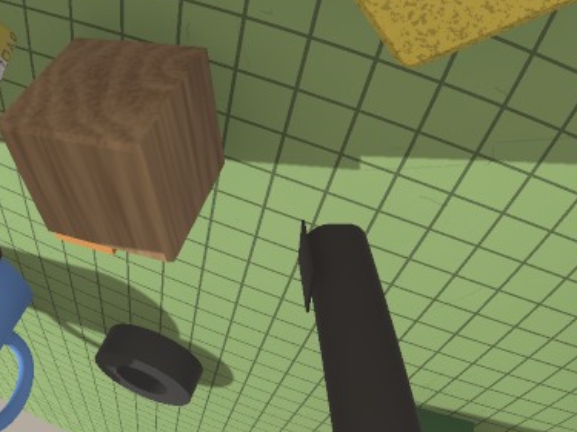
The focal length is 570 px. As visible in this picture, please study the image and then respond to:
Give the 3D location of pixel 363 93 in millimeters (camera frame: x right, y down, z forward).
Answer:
(20, -31, 142)

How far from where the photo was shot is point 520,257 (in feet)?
0.562

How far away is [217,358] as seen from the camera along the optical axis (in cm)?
29.2

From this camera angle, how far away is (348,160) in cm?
16.1

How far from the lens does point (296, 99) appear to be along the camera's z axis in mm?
150

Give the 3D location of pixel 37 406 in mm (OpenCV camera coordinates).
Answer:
(-268, 215, 556)

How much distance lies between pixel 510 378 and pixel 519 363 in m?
0.015

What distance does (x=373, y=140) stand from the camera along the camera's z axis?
15.3cm

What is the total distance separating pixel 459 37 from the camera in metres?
0.083

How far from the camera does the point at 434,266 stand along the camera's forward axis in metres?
0.186

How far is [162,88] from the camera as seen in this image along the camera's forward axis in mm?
131

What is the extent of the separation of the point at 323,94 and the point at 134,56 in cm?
5.1
